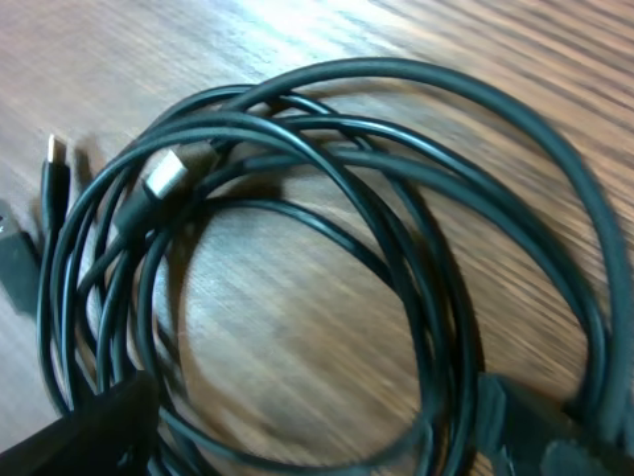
(1) how far is the dark USB plug at column 5, row 245 off the gripper centerline, left or right (cm)? Positive means right.
Solution: -10.7
(2) Along the gripper's pointing direction, how far is the fingertip plane from the dark USB plug at column 5, row 245 (cm)?
Solution: 5.7
(3) How far above or below the gripper's pointing line is the dark USB plug at column 5, row 245 in the wrist camera image (cm)? Count up as positive.
Solution: +0.9
